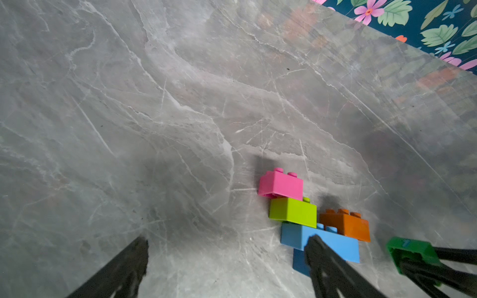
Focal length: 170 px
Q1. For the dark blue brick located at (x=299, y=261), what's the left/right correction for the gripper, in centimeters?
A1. Lining my fingers up with the dark blue brick located at (x=299, y=261) takes a sideways move of 6.7 centimeters to the right.

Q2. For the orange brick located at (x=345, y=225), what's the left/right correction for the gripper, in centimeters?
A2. Lining my fingers up with the orange brick located at (x=345, y=225) takes a sideways move of 11.0 centimeters to the right.

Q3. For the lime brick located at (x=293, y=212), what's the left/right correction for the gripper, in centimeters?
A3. Lining my fingers up with the lime brick located at (x=293, y=212) takes a sideways move of 5.6 centimeters to the right.

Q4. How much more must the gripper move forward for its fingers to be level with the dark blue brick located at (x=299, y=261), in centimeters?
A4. Along where the gripper points, the separation between its tips and the dark blue brick located at (x=299, y=261) is 3.5 centimeters.

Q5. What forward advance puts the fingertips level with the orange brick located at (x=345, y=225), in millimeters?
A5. In the gripper's forward direction, the gap from the tips to the orange brick located at (x=345, y=225) measures 49 millimeters.

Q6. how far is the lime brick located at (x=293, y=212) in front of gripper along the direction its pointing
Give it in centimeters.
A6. For the fingertips to be even with the lime brick located at (x=293, y=212), the arm must advance 4.8 centimeters.

